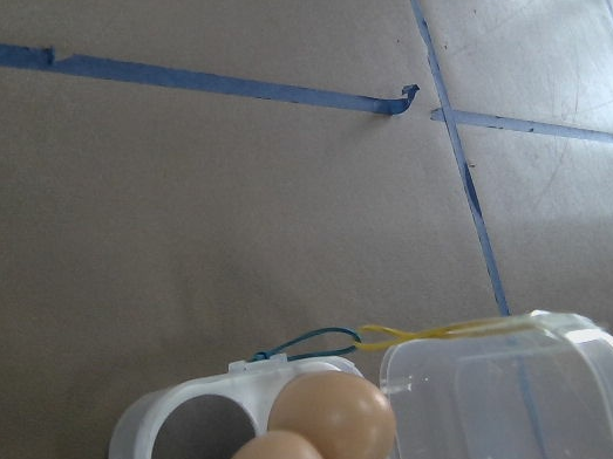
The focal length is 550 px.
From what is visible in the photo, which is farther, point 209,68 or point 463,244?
point 463,244

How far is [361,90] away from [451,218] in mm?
101

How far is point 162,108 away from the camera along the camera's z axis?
0.808ft

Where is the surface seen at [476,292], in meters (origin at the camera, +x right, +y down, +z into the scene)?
(0.108, 0.040, 0.352)

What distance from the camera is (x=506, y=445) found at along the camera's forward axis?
21.2 cm

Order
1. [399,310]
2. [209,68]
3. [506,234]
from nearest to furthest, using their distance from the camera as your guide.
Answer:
[209,68] < [399,310] < [506,234]

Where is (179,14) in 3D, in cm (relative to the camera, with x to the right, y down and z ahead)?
(-6.2, -10.6, 26.9)

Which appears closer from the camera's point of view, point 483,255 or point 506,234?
point 483,255

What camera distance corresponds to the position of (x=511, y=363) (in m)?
0.21

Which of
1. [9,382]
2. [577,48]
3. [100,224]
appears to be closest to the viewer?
[9,382]

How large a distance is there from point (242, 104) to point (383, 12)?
15.8 cm

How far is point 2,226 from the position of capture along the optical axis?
0.622ft

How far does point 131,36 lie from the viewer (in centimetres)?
24.7

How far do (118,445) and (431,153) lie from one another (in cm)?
26.6

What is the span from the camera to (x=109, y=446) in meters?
0.19

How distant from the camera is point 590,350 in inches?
6.04

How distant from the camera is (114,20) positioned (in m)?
0.24

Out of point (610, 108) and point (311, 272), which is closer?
point (311, 272)

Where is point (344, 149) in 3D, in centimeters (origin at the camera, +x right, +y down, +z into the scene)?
(2.1, -4.6, 31.4)

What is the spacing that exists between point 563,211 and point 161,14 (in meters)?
0.35

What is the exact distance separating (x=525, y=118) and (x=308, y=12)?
22.7 centimetres

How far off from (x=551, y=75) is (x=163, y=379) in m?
0.47

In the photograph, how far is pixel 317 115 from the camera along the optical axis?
0.31m
